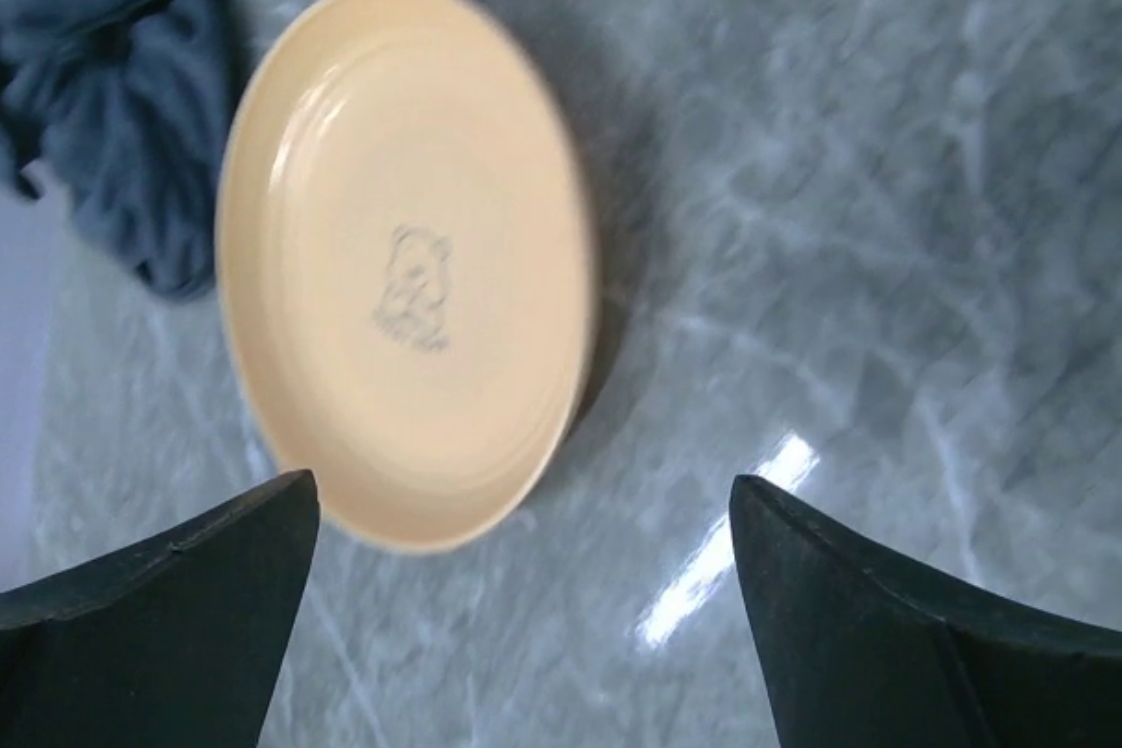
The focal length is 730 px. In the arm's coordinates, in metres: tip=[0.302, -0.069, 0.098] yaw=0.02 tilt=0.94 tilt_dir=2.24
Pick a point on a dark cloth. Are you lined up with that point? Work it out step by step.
Dark cloth: pixel (109, 113)
Going straight down, the gripper lands at: (718, 424)
Error right in the picture ≈ -0.297 m
Error up in the picture ≈ 0.120 m
Picture right, in the arm's axes = (cos(yaw), sin(yaw)) = (cos(0.02), sin(0.02)) = (1.000, 0.020)
Picture up, in the arm's axes = (-sin(yaw), cos(yaw)) = (-0.020, 1.000)
Move = error right × picture right + error up × picture up = -0.297 × (1.000, 0.020) + 0.120 × (-0.020, 1.000) = (-0.299, 0.114) m
Goal = tip + move = (0.302, -0.069) + (-0.299, 0.114) = (0.003, 0.045) m
Length of the move = √((-0.299)² + 0.114²) = 0.320 m
Lined up (within 0.02 m)? 0.320 ≥ 0.02, so no
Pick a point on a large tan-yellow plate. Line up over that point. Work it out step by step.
Large tan-yellow plate: pixel (405, 261)
Going straight down, the gripper lands at: (718, 424)
Error right in the picture ≈ -0.128 m
Error up in the picture ≈ 0.049 m
Picture right, in the arm's axes = (cos(yaw), sin(yaw)) = (cos(0.02), sin(0.02)) = (1.000, 0.020)
Picture up, in the arm's axes = (-sin(yaw), cos(yaw)) = (-0.020, 1.000)
Move = error right × picture right + error up × picture up = -0.128 × (1.000, 0.020) + 0.049 × (-0.020, 1.000) = (-0.129, 0.046) m
Goal = tip + move = (0.302, -0.069) + (-0.129, 0.046) = (0.173, -0.023) m
Length of the move = √((-0.129)² + 0.046²) = 0.137 m
Already lined up (within 0.02 m)? 0.137 ≥ 0.02, so no
